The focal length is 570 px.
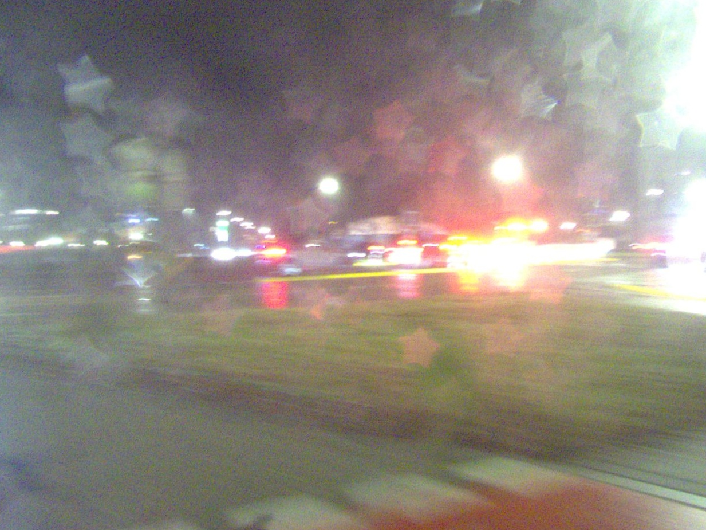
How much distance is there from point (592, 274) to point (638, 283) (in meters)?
21.9

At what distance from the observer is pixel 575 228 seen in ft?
122

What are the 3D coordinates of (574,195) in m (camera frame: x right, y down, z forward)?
(17.05, -5.26, 43.99)

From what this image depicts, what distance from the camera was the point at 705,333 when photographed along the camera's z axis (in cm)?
721

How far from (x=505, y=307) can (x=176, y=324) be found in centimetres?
562

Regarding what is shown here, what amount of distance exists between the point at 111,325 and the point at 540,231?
25.8 meters

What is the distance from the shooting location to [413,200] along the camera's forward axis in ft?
257

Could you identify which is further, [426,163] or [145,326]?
[426,163]

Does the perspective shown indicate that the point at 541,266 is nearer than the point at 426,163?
Yes

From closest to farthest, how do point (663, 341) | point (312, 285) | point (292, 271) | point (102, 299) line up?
point (663, 341)
point (102, 299)
point (312, 285)
point (292, 271)

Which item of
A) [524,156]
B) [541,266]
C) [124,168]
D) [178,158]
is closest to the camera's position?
[124,168]

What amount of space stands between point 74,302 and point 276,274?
7.56 metres

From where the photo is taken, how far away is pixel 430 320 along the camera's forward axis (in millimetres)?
9029

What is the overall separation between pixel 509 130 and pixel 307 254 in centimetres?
1171

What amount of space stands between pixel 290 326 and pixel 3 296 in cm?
1261

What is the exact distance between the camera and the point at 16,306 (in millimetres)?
14187

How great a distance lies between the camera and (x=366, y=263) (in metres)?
29.8

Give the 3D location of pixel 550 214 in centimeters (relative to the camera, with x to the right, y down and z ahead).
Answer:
(1539, -381, 4444)

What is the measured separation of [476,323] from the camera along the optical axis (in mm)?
8535

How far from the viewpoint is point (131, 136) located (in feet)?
28.0

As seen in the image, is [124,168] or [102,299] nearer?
[124,168]

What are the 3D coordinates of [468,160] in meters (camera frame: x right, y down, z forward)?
(2.83, -2.51, 14.00)

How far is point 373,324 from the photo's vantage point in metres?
8.51
